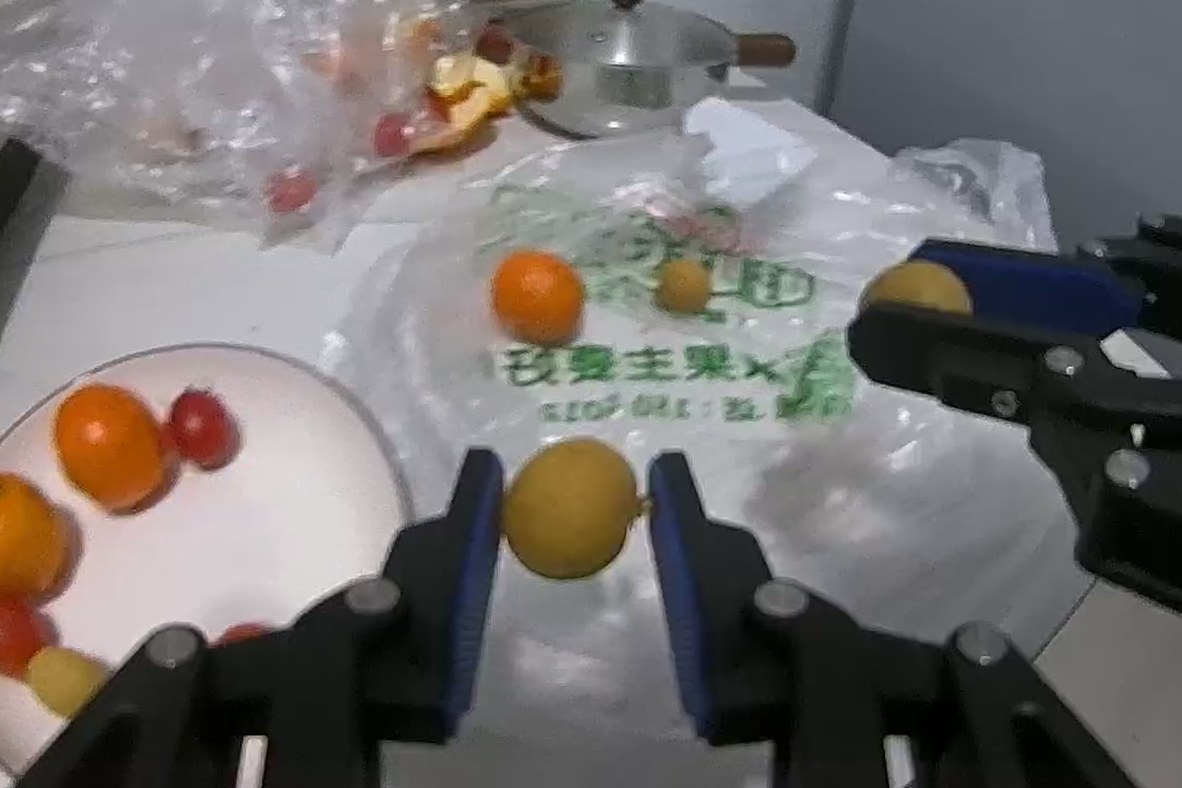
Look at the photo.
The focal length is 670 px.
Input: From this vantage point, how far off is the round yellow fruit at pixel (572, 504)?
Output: Roughly 11.4 centimeters.
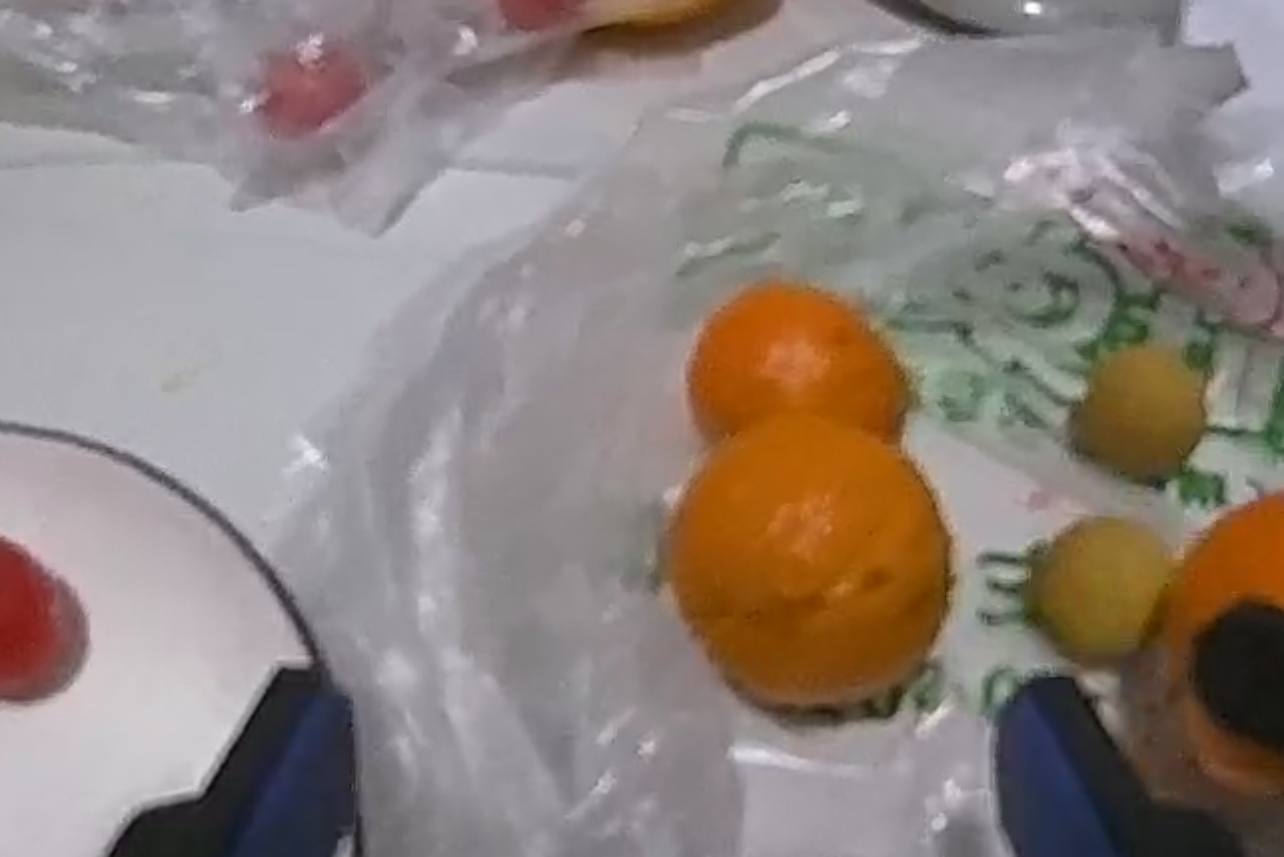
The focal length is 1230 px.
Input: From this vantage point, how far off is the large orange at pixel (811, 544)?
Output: Roughly 17.1 centimeters.
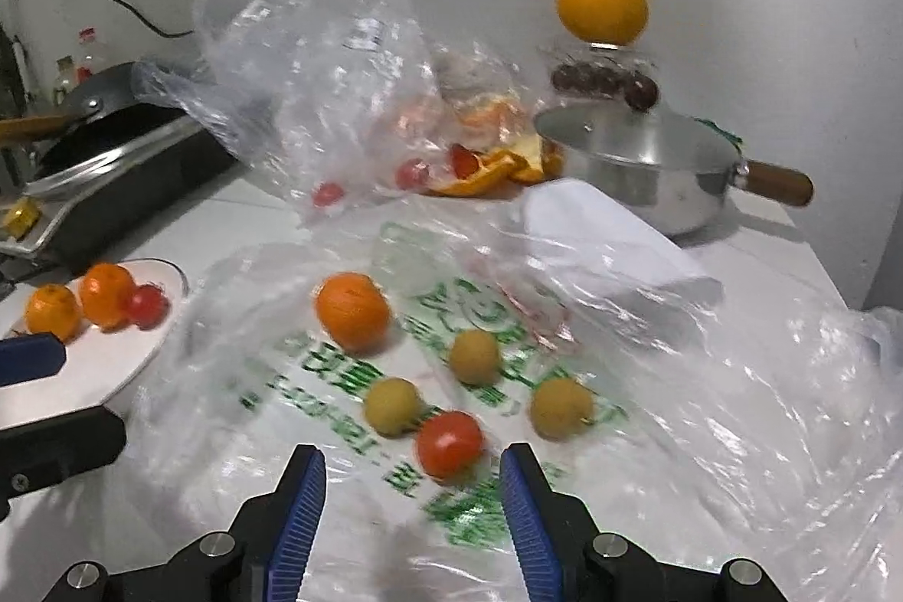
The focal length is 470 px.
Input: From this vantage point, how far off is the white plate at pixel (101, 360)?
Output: Roughly 26.2 centimeters.
